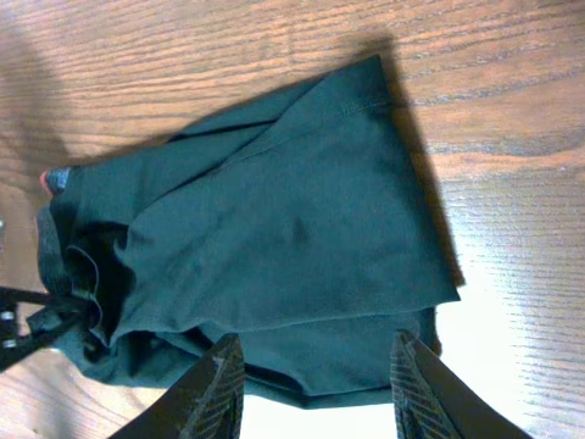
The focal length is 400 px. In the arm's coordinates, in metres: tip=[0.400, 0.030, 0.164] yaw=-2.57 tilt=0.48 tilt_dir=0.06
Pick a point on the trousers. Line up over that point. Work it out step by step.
Trousers: at (269, 232)
Spot straight below the gripper: (427, 228)
Error right in the image ≈ -0.109 m
Error up in the image ≈ -0.013 m
Image right, in the arm's axes = (cos(yaw), sin(yaw)) = (cos(-2.57), sin(-2.57)) = (-0.841, -0.541)
Image up, in the arm's axes = (-sin(yaw), cos(yaw)) = (0.541, -0.841)
Move = error right · image right + error up · image up = -0.109 · (-0.841, -0.541) + (-0.013) · (0.541, -0.841) = (0.085, 0.070) m
Target = tip + move = (0.400, 0.030) + (0.085, 0.070) = (0.485, 0.100) m
Distance to move = √(0.085² + 0.070²) = 0.110 m
Lined up to begin with (within 0.02 m)? 0.110 ≥ 0.02, so no
